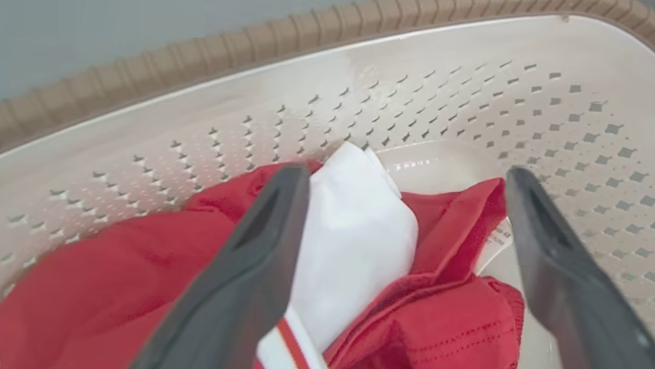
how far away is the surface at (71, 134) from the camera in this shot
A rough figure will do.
15 centimetres

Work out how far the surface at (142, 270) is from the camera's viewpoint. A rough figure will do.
19 centimetres

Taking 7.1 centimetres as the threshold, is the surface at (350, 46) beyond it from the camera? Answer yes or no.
yes

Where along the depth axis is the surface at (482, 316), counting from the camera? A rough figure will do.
20 centimetres

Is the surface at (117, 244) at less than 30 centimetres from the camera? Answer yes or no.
yes

